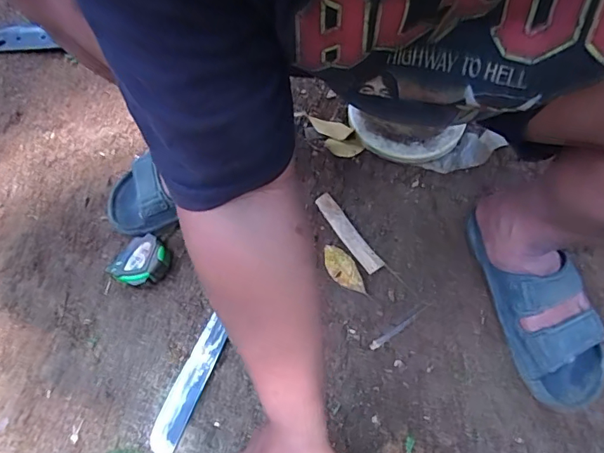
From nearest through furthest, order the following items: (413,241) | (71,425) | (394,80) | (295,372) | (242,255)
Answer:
1. (394,80)
2. (242,255)
3. (295,372)
4. (71,425)
5. (413,241)

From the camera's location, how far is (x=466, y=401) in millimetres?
626

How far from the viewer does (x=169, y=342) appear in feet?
2.138

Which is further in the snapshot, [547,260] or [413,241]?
[413,241]

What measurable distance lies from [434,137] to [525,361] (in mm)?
366

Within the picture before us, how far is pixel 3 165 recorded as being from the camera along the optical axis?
790 millimetres

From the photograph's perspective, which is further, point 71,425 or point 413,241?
point 413,241

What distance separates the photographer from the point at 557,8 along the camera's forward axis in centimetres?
24.1

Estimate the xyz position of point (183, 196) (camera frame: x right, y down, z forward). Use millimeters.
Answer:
(-82, -21, 327)

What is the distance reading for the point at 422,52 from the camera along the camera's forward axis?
0.293 meters

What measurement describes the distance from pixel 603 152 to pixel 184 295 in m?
0.526

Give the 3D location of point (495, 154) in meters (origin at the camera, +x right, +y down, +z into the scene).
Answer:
(0.315, -0.117, 0.786)

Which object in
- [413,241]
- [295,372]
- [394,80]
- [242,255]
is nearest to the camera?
[394,80]

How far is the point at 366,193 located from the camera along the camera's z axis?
2.504 ft

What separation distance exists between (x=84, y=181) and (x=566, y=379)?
761 millimetres

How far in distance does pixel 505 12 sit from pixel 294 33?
116 millimetres

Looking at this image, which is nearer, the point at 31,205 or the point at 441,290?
the point at 441,290

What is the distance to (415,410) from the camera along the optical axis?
0.619 m

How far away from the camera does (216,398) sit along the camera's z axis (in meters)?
0.622

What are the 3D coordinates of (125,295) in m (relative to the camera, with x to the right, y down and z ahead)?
(-0.256, 0.101, 0.690)

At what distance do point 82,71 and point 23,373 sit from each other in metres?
0.556

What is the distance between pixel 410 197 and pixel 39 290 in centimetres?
58.0

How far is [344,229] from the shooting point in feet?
2.376
